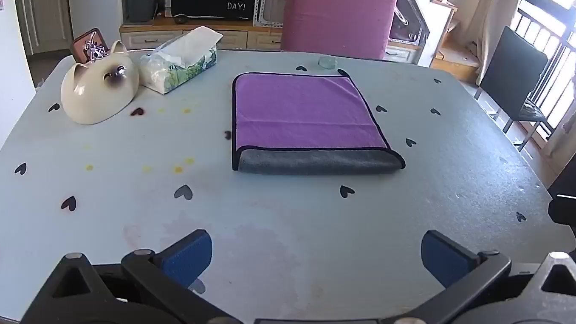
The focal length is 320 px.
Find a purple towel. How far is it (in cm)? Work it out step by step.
Pixel: (305, 116)
Edge pixels: (231, 124), (377, 121)
Span in the image = √((377 - 231)² + (124 - 121)²) = 146 px
Physical span ≈ 29.9 cm
Depth = focal length × physical span / span in the image = 320 × 29.9 / 146 = 65.5 cm
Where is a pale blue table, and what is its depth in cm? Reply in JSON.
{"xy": [275, 214], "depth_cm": 45.1}
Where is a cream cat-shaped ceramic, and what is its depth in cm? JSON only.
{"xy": [99, 90], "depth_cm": 47.1}
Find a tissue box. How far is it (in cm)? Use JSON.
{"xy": [182, 63], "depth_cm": 60.1}
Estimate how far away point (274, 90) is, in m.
0.674
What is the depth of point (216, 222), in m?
0.421
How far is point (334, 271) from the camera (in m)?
0.403
